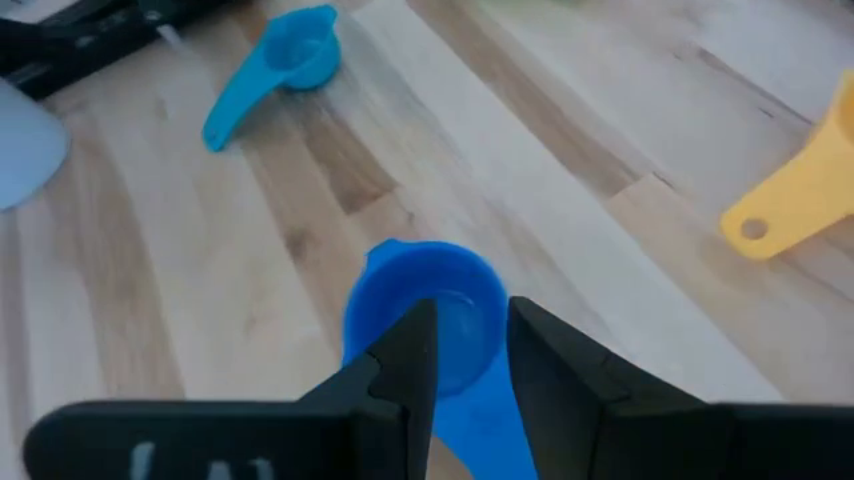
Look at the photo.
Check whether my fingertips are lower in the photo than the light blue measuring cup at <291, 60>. yep
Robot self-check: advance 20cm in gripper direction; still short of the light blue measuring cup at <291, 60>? yep
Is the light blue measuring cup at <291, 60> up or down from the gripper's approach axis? up
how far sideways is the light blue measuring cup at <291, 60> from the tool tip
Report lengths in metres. left by 0.120
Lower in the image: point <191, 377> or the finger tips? point <191, 377>
